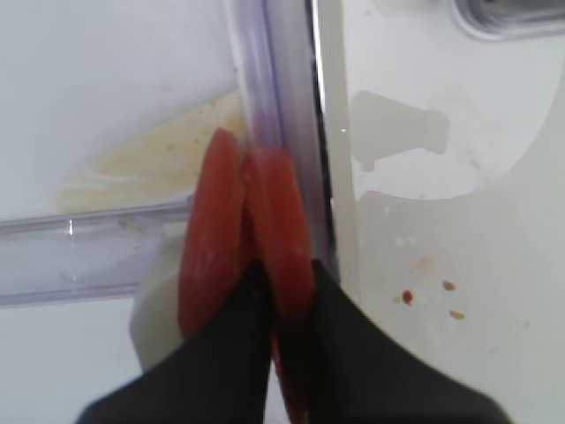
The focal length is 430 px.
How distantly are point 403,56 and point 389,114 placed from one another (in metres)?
0.017

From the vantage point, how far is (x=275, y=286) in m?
0.097

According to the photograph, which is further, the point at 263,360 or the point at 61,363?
the point at 61,363

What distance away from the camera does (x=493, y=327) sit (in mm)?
166

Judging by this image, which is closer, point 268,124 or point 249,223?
point 249,223

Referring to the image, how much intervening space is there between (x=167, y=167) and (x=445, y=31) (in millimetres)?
95

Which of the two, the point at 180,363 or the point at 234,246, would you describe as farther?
the point at 234,246

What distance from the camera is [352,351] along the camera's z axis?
2.87 inches

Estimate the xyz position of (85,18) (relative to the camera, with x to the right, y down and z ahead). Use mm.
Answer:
(-57, -50, 126)

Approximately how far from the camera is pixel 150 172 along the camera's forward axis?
0.478 feet

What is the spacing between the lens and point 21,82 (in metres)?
0.134

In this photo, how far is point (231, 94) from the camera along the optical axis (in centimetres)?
13.4

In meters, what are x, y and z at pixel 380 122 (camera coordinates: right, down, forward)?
(0.030, -0.022, 0.136)

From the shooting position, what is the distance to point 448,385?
61mm

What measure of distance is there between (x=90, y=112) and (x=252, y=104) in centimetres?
5.1

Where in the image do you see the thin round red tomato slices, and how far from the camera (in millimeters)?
(281,225), 94 millimeters

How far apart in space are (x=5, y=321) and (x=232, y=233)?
130 millimetres

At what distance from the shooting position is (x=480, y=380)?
0.581ft
